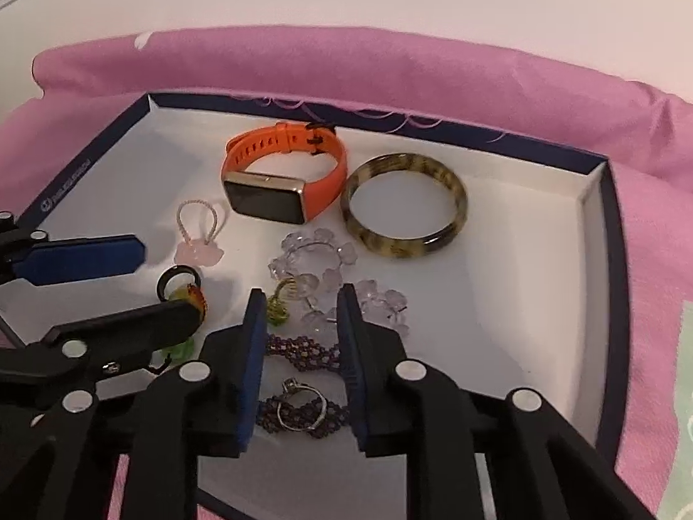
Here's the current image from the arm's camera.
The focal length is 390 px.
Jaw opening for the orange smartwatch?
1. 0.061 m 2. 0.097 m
1
